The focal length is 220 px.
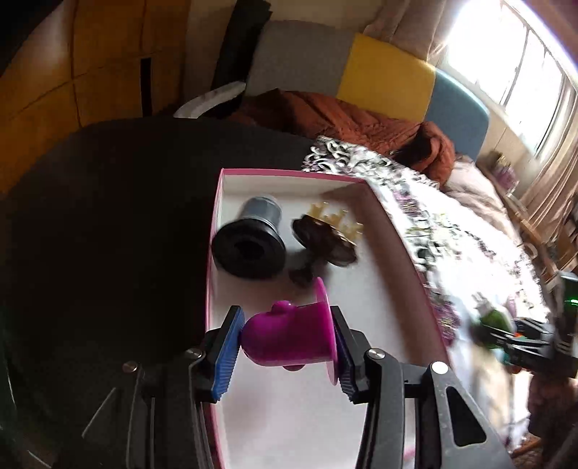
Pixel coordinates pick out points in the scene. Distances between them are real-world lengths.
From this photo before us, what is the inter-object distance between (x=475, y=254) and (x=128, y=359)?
1.688 ft

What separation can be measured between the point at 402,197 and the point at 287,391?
34.9 centimetres

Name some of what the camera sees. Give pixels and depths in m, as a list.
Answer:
- magenta cup [289,337]: 0.092 m
- black-and-grey cylinder [249,239]: 0.161 m
- pink-rimmed tray [397,252]: 0.217 m

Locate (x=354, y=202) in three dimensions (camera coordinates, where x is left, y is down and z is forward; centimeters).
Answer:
(-9.2, -6.5, 27.9)

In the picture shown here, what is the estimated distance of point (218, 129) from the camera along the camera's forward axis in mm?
365

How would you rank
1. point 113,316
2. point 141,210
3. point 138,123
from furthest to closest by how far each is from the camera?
1. point 138,123
2. point 141,210
3. point 113,316

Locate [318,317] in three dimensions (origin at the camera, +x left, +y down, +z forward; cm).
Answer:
(-1.4, 2.8, 9.2)

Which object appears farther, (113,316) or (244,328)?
(113,316)

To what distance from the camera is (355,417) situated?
130 millimetres

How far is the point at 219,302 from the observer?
17.2cm

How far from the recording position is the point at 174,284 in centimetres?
17.6

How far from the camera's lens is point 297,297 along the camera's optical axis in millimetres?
187

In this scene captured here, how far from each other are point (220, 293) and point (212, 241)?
0.144 feet

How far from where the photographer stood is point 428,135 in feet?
1.810

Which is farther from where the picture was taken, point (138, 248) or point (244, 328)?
point (138, 248)

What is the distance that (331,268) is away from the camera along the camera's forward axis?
8.33 inches

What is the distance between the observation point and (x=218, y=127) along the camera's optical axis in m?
0.371

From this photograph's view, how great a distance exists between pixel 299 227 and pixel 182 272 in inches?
4.34
